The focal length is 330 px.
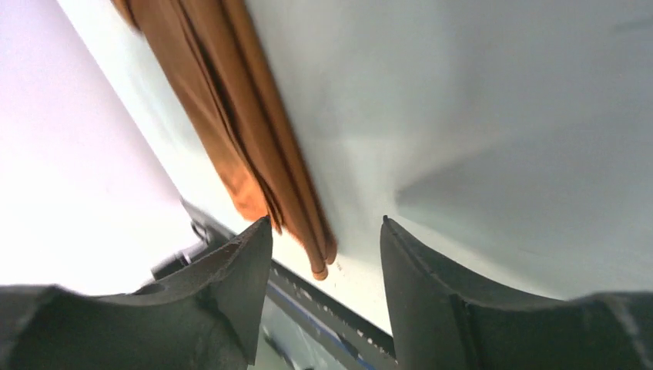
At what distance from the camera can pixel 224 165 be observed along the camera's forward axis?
0.285 meters

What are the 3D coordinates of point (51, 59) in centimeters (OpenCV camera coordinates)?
(-56.7, -25.7, 67.1)

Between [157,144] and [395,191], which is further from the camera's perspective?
[157,144]

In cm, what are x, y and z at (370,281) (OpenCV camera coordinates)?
(2.8, 6.5, 22.2)

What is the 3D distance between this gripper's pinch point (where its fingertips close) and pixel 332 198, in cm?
4.9

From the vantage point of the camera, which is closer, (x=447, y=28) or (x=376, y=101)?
(x=447, y=28)

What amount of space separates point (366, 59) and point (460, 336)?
0.305 feet

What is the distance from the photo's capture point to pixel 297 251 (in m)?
0.309

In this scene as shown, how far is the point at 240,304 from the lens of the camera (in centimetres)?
9.5

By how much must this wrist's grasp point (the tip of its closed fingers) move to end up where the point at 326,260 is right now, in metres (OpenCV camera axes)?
(-0.001, 0.035, 0.081)

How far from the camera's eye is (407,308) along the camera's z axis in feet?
0.329

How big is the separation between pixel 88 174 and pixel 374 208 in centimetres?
80.0

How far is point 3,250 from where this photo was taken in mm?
669

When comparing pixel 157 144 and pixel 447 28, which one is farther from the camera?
pixel 157 144

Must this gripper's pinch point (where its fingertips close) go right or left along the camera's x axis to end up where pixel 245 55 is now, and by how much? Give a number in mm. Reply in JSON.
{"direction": "left", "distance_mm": 41}

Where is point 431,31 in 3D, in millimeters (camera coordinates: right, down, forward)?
(29, -44, 94)

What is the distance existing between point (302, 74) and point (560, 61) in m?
0.104

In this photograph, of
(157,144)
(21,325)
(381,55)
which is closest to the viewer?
(21,325)

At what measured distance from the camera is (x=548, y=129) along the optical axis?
0.276 ft

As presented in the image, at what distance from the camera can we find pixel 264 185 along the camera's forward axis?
236 millimetres

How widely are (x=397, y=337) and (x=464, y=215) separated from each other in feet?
0.164

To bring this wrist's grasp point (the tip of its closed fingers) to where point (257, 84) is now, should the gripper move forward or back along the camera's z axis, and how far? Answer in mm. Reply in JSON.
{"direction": "forward", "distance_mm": 23}

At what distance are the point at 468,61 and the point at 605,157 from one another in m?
0.041

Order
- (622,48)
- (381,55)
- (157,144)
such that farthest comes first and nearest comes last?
1. (157,144)
2. (381,55)
3. (622,48)

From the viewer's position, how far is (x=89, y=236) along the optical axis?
2.469 feet

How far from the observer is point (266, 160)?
19.4 centimetres

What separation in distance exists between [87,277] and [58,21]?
1.819ft
